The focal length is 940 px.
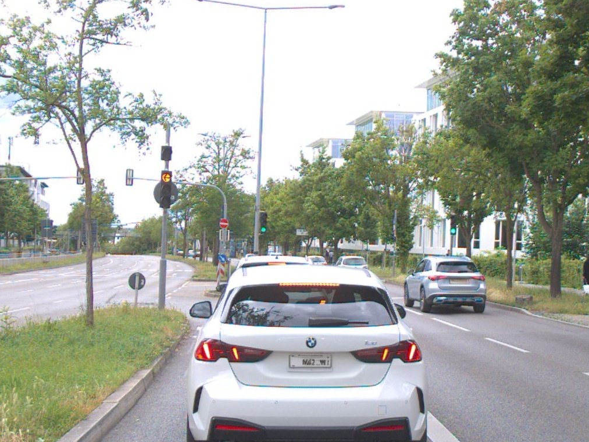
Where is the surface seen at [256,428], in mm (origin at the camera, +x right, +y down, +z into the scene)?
(-256, 1346, 6351)

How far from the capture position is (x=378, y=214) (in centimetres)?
6866

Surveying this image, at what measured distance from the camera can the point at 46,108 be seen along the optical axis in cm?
1525

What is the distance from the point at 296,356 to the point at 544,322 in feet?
61.2

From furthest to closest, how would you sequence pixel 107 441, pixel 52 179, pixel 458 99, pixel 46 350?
pixel 52 179 → pixel 458 99 → pixel 46 350 → pixel 107 441

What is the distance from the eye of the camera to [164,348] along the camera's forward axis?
14384 mm

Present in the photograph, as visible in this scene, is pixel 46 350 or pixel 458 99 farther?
pixel 458 99

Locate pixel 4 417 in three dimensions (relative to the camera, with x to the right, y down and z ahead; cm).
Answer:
(-218, 141, 702)

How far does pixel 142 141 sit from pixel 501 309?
16.9m

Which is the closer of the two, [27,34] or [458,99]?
[27,34]

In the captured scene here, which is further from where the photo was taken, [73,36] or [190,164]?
[190,164]

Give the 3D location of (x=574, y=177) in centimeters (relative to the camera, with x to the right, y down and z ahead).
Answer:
(961, -143, 3223)

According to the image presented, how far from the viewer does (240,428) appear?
640cm

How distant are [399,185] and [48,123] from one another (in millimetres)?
48789

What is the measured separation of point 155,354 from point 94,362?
1.81 metres

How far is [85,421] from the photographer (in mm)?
8014

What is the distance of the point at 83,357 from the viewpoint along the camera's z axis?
1227 centimetres

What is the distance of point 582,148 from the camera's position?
33.6m

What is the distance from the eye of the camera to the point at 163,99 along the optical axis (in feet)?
52.5

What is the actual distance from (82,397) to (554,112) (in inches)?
542

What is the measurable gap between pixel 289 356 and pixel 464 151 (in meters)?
34.2

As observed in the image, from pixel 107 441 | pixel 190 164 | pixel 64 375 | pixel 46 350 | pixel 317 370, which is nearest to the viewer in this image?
pixel 317 370

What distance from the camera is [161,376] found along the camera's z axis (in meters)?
12.3
